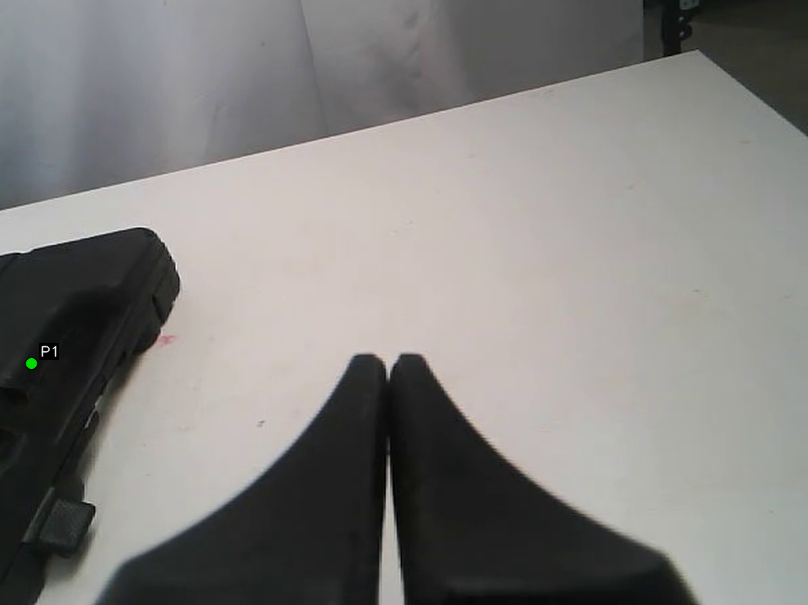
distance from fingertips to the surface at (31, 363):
351 millimetres
